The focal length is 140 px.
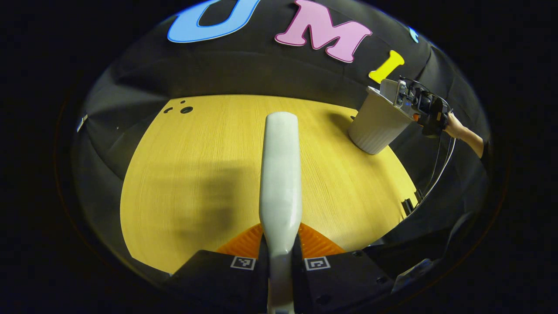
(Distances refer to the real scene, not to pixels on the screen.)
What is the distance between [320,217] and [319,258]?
23.7 cm

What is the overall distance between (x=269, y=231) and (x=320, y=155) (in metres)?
0.348

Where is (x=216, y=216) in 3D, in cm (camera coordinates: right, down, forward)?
(-12.2, 12.8, 23.5)

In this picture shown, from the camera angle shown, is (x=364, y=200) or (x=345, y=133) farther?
(x=345, y=133)

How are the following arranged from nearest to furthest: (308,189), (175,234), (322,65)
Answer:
(175,234), (308,189), (322,65)

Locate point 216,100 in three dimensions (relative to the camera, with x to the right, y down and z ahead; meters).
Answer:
(-0.261, -0.283, 0.493)

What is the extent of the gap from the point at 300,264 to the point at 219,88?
654 mm

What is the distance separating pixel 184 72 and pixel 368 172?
80.6 cm

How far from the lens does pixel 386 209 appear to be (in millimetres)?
325

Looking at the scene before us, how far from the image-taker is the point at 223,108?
463mm

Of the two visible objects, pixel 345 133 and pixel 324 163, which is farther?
pixel 345 133

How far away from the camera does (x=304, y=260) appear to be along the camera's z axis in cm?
6.6

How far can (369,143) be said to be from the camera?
44.1cm

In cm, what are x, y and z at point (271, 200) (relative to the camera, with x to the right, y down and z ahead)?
(-0.6, 3.6, 10.5)

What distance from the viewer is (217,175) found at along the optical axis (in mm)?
295

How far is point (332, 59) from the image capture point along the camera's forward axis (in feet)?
1.299

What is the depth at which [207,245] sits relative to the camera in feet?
0.625

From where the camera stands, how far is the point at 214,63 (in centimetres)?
35.6

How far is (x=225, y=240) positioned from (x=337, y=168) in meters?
0.361

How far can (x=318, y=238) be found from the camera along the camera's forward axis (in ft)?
0.329

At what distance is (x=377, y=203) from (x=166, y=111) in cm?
84.6

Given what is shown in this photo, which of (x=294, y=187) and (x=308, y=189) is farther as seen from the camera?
(x=308, y=189)

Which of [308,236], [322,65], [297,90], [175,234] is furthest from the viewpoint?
[297,90]
